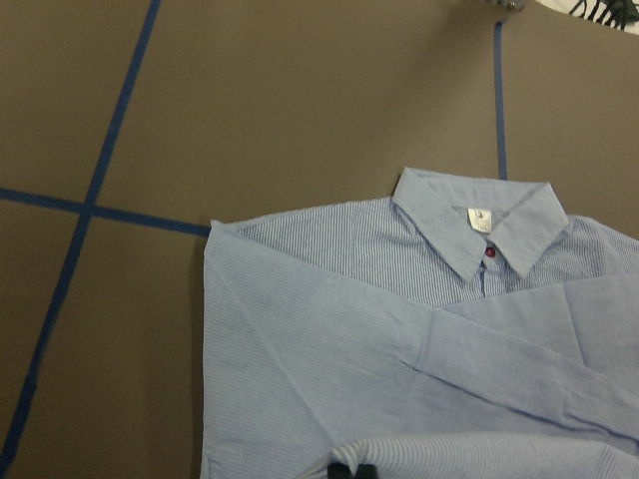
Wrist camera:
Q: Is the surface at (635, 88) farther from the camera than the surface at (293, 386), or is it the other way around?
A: The surface at (635, 88).
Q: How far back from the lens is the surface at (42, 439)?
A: 334 millimetres.
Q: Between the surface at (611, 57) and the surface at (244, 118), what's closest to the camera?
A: The surface at (244, 118).
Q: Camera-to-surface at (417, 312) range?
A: 420 millimetres.
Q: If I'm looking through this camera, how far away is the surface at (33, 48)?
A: 466 millimetres.
